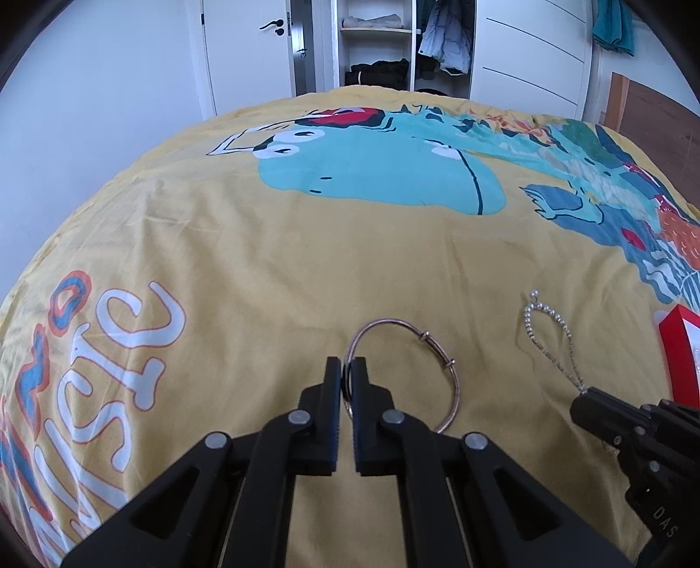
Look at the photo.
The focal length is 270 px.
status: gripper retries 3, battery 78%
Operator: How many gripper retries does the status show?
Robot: 3 retries
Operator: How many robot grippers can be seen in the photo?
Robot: There are two grippers in view.
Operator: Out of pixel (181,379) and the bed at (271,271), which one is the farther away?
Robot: Probably the bed at (271,271).
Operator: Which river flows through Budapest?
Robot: The Danube
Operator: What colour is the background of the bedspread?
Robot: The bedspread's background is a yellowish tan.
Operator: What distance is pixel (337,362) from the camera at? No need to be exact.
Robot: 11 cm or so.
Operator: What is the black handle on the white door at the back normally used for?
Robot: It's used for opening and closing the door.
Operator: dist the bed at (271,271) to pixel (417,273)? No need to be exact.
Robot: It comes to 11 cm.
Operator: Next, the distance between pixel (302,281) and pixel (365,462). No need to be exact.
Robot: Estimated: 14 cm.
